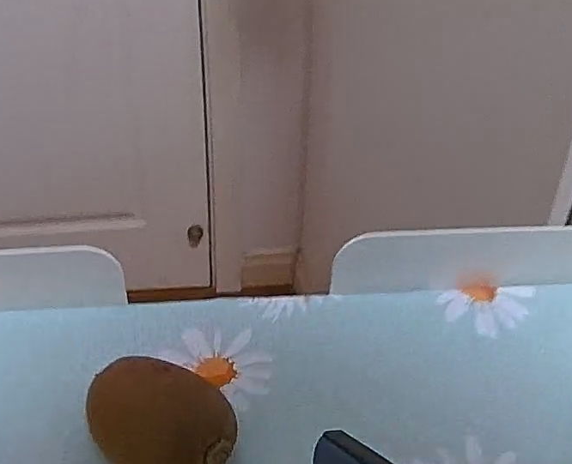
> How far does the camera sit from the table at column 398, row 372?
It's roughly 0.292 m from the lens.
> the camera and the brown kiwi at column 162, row 425 more than 0.11 m apart? Answer yes or no.
yes
> Looking at this photo, what's the depth of point column 31, row 124?
It's about 1.149 m away.
> Not the pixel distance, the real one: how far is the brown kiwi at column 162, row 425 from the table at column 398, row 372?
0.120 m
> Need the closer of point column 490, row 351 and point column 49, row 213 to the camera.
The nearer one is point column 490, row 351.
> nearer the camera? point column 200, row 450 or point column 268, row 35
Point column 200, row 450 is the nearer one.
> the depth at point column 139, row 180?
Depth: 1.266 m.
